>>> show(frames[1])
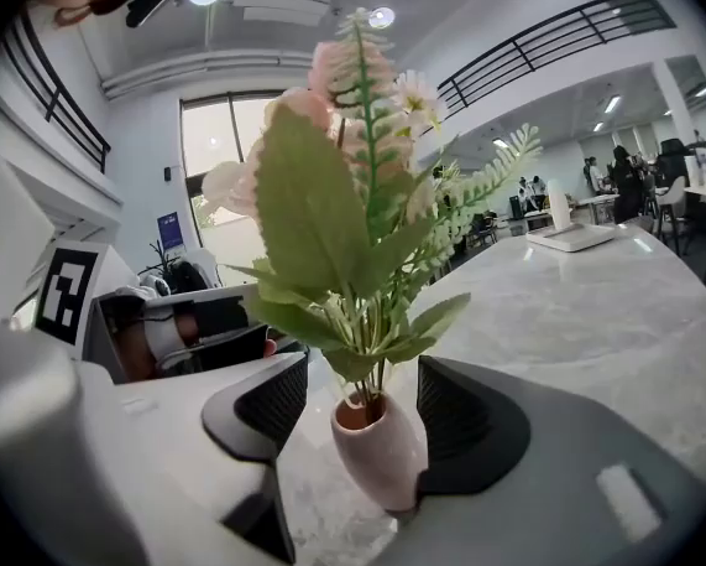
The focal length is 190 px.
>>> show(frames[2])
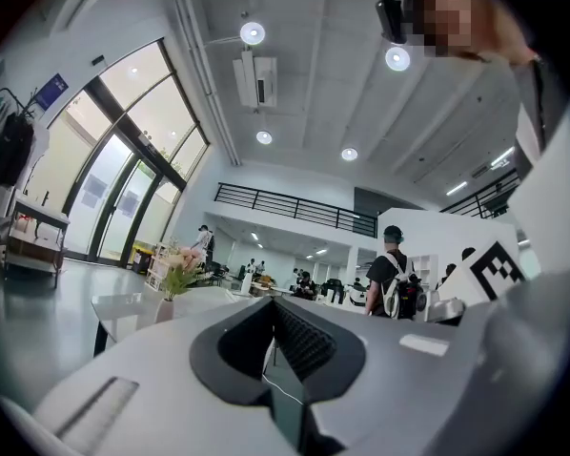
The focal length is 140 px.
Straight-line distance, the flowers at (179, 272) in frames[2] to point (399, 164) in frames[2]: 7.72 m.
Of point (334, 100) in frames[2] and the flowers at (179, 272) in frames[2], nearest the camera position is the flowers at (179, 272) in frames[2].
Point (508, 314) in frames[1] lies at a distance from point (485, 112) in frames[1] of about 4.32 m.
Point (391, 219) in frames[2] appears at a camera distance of 4.24 m.
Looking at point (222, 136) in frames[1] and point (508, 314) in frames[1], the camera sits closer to point (508, 314) in frames[1].
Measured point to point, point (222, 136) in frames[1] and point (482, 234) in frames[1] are 6.38 m apart.
